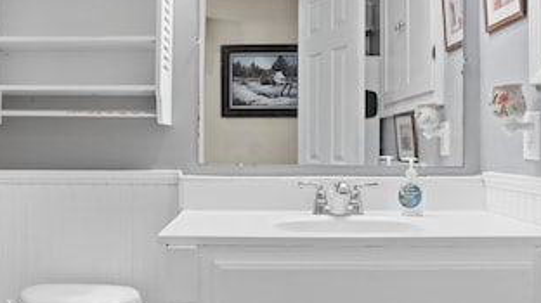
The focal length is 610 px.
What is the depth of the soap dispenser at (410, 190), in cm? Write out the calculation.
Endpoints: (411, 158), (409, 215)
Actual size ≈ 16.8 cm
Apparent size = √((411 − 409)² + (215 − 158)²) = 57 px
Distance from the camera = focal length × actual size / apparent size = 610 × 16.8 / 57 = 179.8 cm
